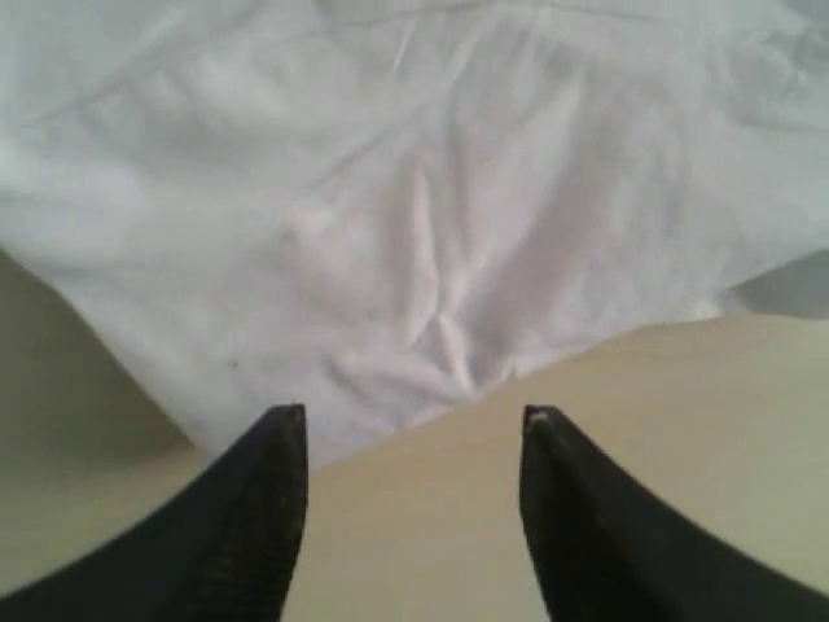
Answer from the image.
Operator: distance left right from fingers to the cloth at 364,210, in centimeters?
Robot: Left 1.4 cm.
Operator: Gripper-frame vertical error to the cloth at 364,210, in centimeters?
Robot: Up 3.3 cm.
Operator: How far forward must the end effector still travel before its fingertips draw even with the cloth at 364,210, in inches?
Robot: 2.2 in.
